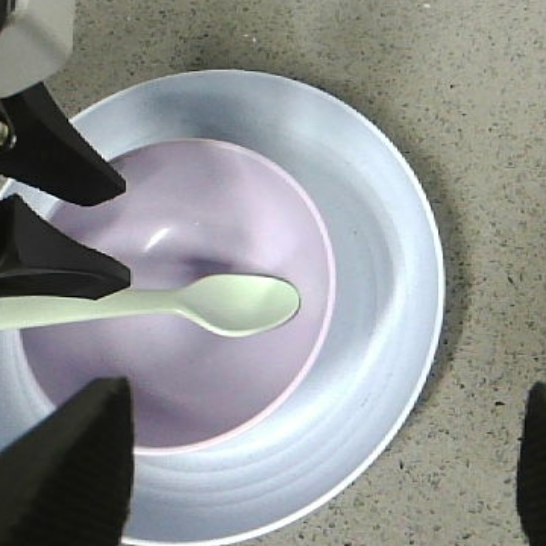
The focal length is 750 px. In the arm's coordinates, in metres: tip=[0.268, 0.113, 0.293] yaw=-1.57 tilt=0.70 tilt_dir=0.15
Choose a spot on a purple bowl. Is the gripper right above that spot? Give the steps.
Purple bowl: at (208, 207)
Where the gripper would land: (379, 473)
Offset right in the image ≈ -0.079 m
Offset up in the image ≈ 0.118 m
Image right, in the arm's axes = (cos(yaw), sin(yaw)) = (cos(-1.57), sin(-1.57)) = (0.001, -1.000)
Image up, in the arm's axes = (-sin(yaw), cos(yaw)) = (1.000, 0.001)
Move = offset right × image right + offset up × image up = -0.079 × (0.001, -1.000) + 0.118 × (1.000, 0.001) = (0.118, 0.079) m
New position = tip + move = (0.268, 0.113) + (0.118, 0.079) = (0.386, 0.192) m
Length of the move = √(0.118² + 0.079²) = 0.142 m
Lined up (within 0.02 m)? 0.142 ≥ 0.02, so no
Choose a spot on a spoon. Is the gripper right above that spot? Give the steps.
Spoon: at (235, 305)
Where the gripper would land: (379, 473)
Offset right in the image ≈ -0.063 m
Offset up in the image ≈ 0.070 m
Image right, in the arm's axes = (cos(yaw), sin(yaw)) = (cos(-1.57), sin(-1.57)) = (0.001, -1.000)
Image up, in the arm's axes = (-sin(yaw), cos(yaw)) = (1.000, 0.001)
Move = offset right × image right + offset up × image up = -0.063 × (0.001, -1.000) + 0.070 × (1.000, 0.001) = (0.070, 0.063) m
New position = tip + move = (0.268, 0.113) + (0.070, 0.063) = (0.338, 0.176) m
Length of the move = √(0.070² + 0.063²) = 0.094 m
Lined up (within 0.02 m)? 0.094 ≥ 0.02, so no
